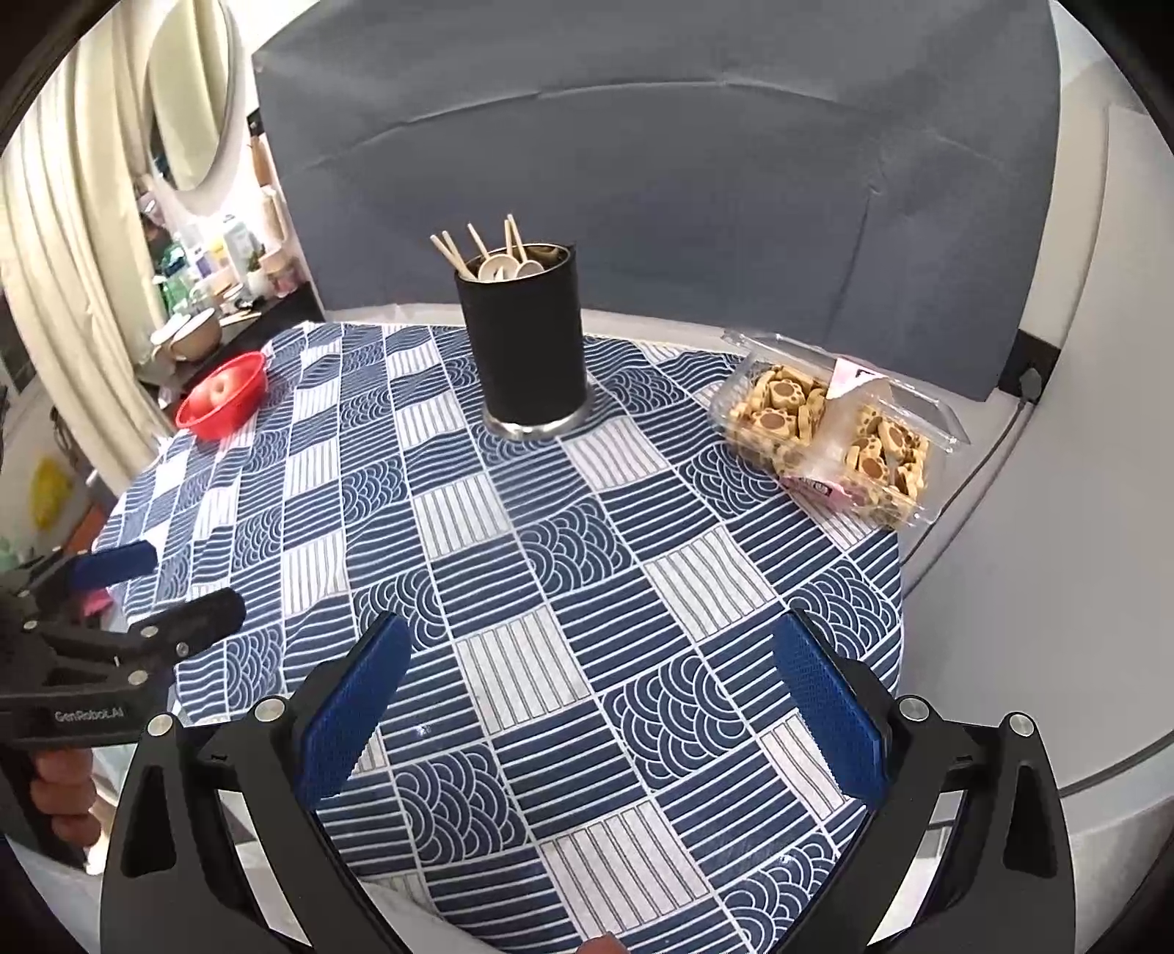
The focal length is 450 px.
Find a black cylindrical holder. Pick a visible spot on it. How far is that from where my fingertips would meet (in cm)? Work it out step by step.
Where the fingertips would meet: pixel (589, 610), depth ≈ 12.9 cm
Black cylindrical holder: pixel (526, 337), depth ≈ 35.8 cm
Ahead = object depth − fingertip depth = 35.8 − 12.9 = 22.9 cm
Right of the fingertips ≈ -5.0 cm
Down from the fingertips ≈ -16.0 cm
Straight-line distance = √(ahead² + right² + down²) = √(22.9² + (-5.0)² + (-16.0)²) = 28.4 cm
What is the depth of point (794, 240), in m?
0.402
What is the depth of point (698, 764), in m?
0.227
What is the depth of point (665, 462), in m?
0.395
